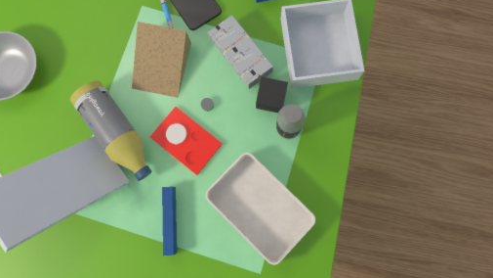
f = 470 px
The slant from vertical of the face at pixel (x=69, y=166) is 49 deg.
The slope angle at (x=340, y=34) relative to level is 0 deg.
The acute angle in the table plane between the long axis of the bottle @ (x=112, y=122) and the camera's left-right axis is 53 deg.
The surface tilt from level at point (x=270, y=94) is 0 deg.
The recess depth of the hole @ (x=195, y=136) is 4 mm.
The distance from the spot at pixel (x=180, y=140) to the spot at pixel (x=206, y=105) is 85 mm.
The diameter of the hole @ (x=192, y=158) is 27 mm.
